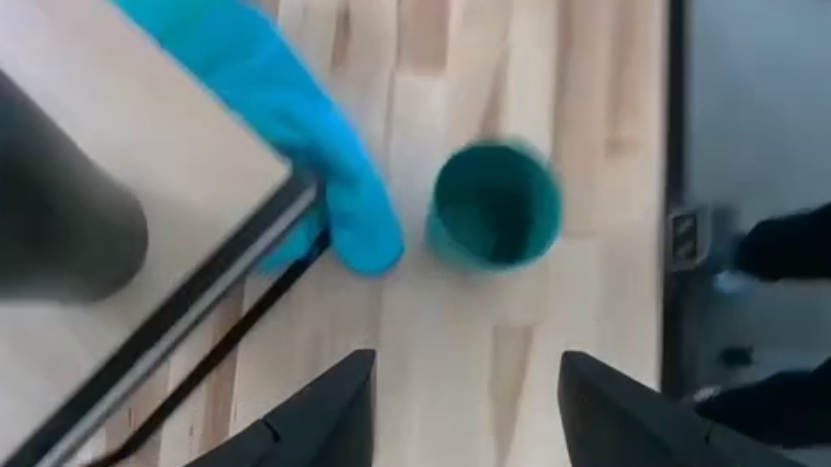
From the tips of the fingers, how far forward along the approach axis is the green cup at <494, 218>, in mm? Around 315 mm to go.
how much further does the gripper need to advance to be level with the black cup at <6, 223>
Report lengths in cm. About 3.8 cm along the axis.
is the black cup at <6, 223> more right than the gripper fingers Nope
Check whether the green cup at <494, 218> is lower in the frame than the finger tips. Nope.
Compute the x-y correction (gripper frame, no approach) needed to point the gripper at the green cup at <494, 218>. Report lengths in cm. The sideways and vertical offset from the gripper's axis to the green cup at <494, 218> is 4.0 cm to the right and 4.4 cm down.
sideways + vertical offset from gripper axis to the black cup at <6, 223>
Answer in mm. The alignment correction needed for the black cup at <6, 223> in gripper coordinates is 116 mm to the left and 22 mm up.
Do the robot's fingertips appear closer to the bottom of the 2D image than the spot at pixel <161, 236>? Yep.
